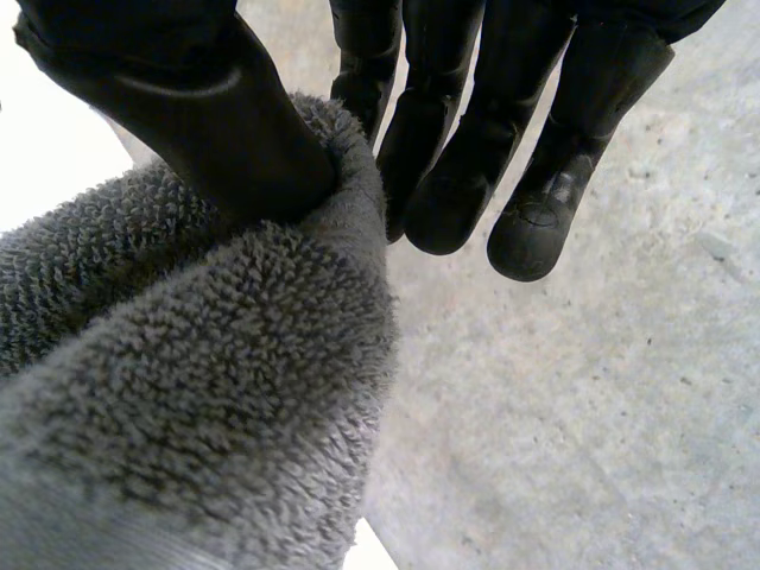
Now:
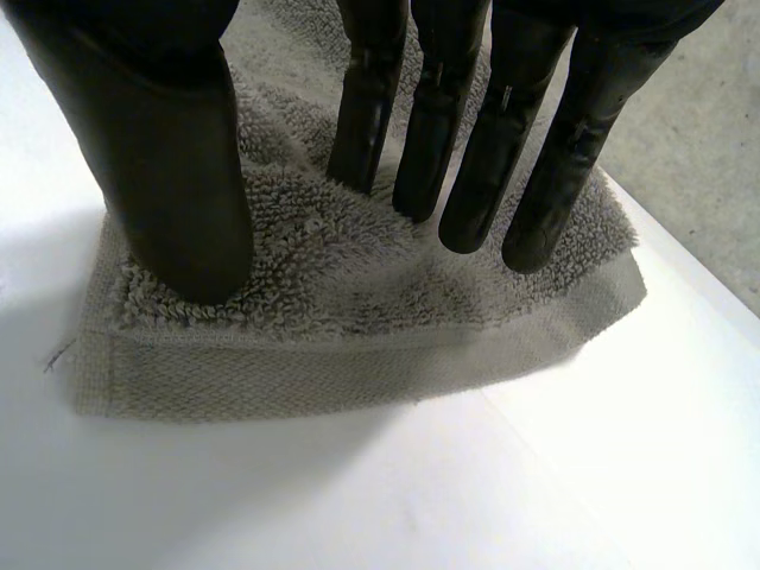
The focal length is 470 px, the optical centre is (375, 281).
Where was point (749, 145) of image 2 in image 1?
[450, 501]
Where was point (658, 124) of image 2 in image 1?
[389, 463]
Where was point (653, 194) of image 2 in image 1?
[384, 522]
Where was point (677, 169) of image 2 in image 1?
[401, 505]
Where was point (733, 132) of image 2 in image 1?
[439, 486]
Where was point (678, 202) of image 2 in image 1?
[401, 535]
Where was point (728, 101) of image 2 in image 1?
[436, 460]
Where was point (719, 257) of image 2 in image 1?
out of view
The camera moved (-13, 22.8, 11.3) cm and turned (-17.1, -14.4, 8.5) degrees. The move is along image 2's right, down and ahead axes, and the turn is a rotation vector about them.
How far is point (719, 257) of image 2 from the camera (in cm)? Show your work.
Match in image 1: out of view, so can't triangulate
Depth ≈ 56.1 cm
